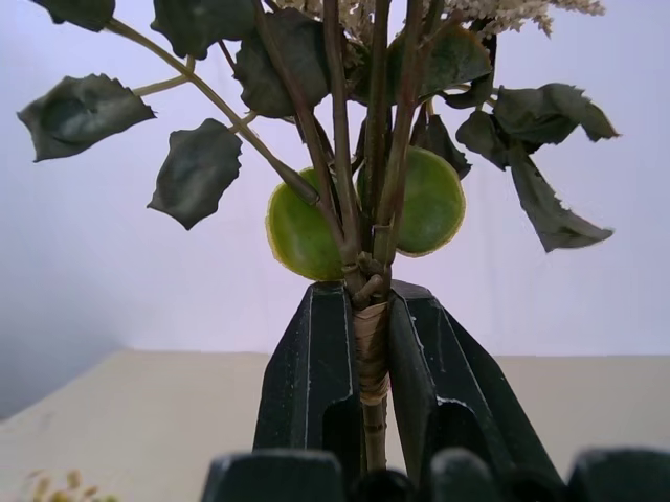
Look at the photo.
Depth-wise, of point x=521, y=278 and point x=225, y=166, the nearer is point x=225, y=166.
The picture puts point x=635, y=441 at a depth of 43.0 cm.
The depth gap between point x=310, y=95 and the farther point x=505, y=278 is 50.6 cm.
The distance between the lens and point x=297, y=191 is 9.8 cm.
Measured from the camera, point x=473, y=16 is 9.5 cm away.
